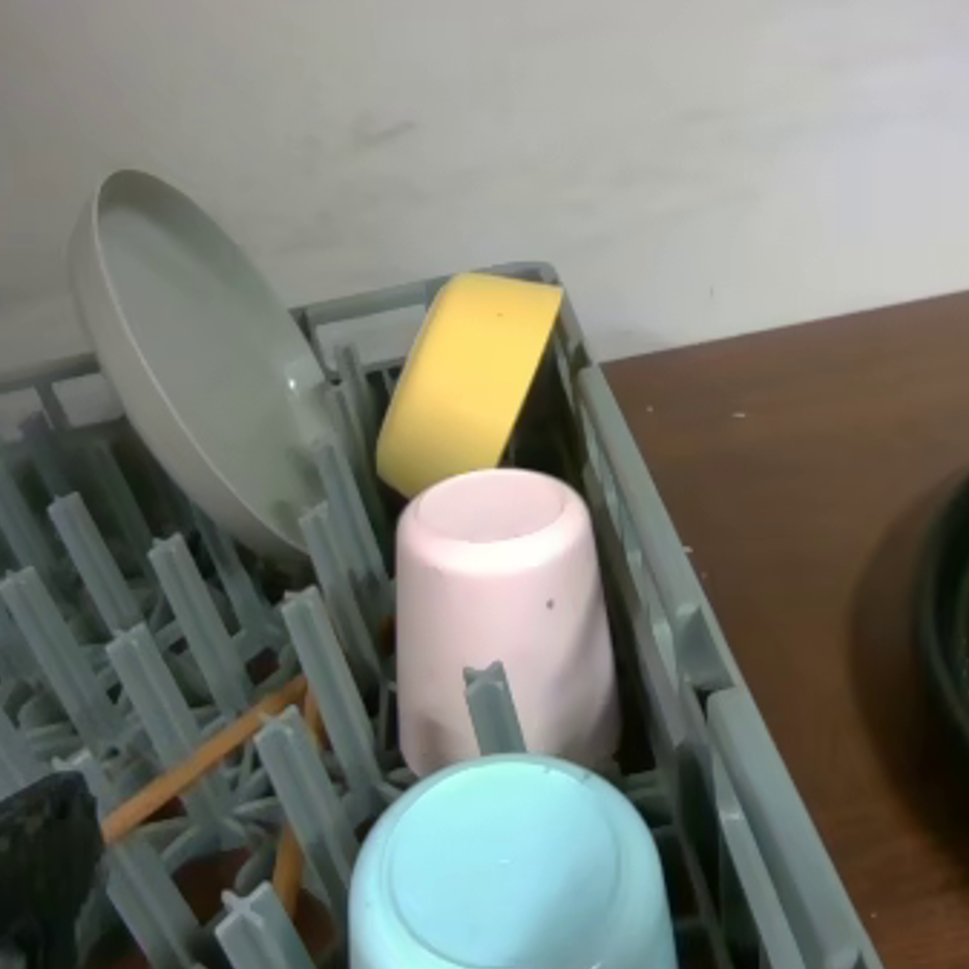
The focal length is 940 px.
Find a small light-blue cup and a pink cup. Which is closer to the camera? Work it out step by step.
Small light-blue cup: at (507, 892), depth: about 16.2 cm
Pink cup: at (498, 602), depth: about 25.7 cm
Comparison: 16.2 < 25.7
Answer: small light-blue cup
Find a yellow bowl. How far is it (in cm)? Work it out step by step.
Position in the image: (475, 357)
Edges: (406, 361), (521, 407)
Size in pixels = sqrt((521 - 406)^2 + (407 - 361)^2) = 124 px
Actual size: about 5.0 cm
Distance = focal length * actual size / size in pixels = 940 * 5.0 / 124 = 37.9 cm
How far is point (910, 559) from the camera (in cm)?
39.2
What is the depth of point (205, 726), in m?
0.353
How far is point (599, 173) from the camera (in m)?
0.567
